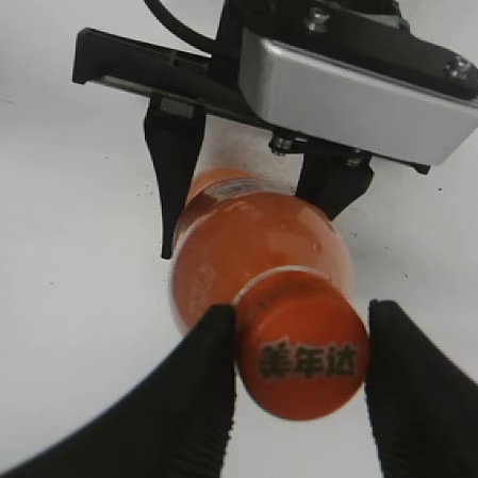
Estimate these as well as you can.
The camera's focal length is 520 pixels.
How do the bottle located at (256, 249) and the orange cap located at (302, 338) compare, which is closer to the camera? Reply in plain English. Measured from the camera, the closer of the bottle located at (256, 249) and the orange cap located at (302, 338) is the orange cap.
Looking at the orange cap located at (302, 338), how wide is it? Reply in plain English. The width across the orange cap located at (302, 338) works out to 2.8 centimeters.
